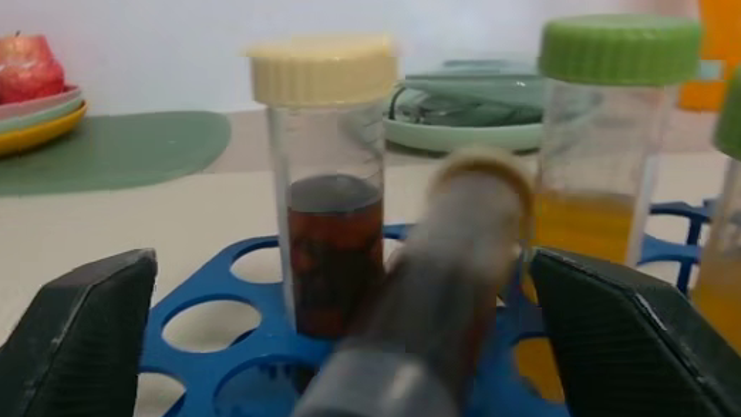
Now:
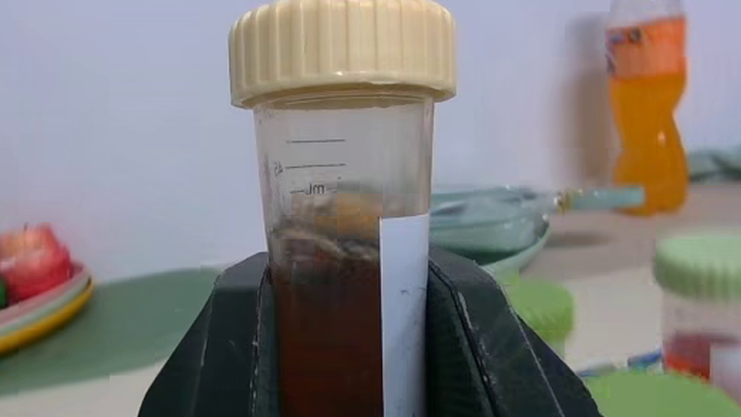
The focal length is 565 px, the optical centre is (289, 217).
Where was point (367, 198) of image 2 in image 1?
moved
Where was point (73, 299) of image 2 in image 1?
[62, 115]
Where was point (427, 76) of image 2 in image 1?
moved
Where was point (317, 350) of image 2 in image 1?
moved
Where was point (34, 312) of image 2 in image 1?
[18, 119]
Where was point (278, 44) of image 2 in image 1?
moved
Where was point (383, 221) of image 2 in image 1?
moved
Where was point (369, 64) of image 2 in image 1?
moved
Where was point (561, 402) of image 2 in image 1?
on the gripper
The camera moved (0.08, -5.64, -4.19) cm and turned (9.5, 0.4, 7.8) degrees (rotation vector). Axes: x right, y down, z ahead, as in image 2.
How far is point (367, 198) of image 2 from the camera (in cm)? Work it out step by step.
Same point in image 1: it moved, so can't triangulate
Depth ≈ 7.5 cm
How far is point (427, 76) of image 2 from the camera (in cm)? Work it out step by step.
Same point in image 1: it moved, so can't triangulate
Depth ≈ 7.3 cm
